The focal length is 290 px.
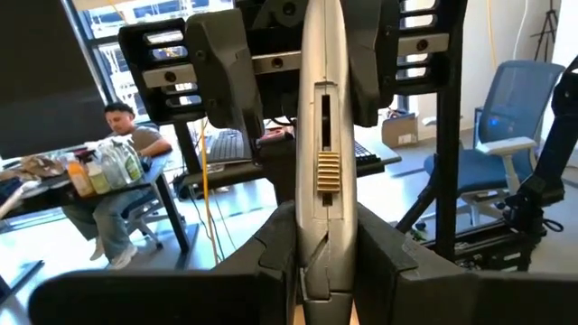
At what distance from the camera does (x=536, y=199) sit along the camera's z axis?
0.69 metres

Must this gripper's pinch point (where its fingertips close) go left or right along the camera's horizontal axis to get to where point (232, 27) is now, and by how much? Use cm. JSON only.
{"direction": "left", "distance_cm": 4.2}

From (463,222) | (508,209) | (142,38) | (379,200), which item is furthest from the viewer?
(379,200)

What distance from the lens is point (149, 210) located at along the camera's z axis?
2.52 meters

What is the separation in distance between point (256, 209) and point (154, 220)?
0.94 m

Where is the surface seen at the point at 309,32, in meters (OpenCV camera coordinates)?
(0.006, -0.047, 0.102)

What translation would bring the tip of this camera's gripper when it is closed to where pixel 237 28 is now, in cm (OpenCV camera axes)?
(-3.9, -9.2, 4.6)

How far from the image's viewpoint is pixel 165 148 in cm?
237.2

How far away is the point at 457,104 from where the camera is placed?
58.5 cm

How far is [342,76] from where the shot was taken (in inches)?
3.80

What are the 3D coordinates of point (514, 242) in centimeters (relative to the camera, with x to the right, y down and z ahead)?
(56.5, 19.6, 73.3)

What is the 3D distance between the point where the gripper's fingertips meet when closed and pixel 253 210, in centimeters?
273.2

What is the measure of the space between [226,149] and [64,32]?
2.48 m

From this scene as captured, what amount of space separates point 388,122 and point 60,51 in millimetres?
3194

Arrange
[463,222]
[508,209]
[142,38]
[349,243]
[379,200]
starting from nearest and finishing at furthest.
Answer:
[349,243] → [142,38] → [508,209] → [463,222] → [379,200]

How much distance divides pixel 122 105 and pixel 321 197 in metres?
2.68

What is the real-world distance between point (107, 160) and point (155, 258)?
111.2 centimetres

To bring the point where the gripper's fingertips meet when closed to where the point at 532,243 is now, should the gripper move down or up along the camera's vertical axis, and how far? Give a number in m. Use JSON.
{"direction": "down", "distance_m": 0.181}

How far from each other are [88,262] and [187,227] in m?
0.84

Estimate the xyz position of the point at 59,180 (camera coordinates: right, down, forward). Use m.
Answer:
(-1.489, 0.095, 1.851)

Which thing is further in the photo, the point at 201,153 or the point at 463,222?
the point at 463,222

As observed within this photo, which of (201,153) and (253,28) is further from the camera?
(201,153)

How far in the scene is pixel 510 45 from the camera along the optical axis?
9.533 ft

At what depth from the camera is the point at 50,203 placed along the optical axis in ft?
5.72

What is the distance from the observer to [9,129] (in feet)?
8.72

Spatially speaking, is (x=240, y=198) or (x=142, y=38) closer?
(x=142, y=38)

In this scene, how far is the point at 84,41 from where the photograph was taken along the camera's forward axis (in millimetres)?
2658
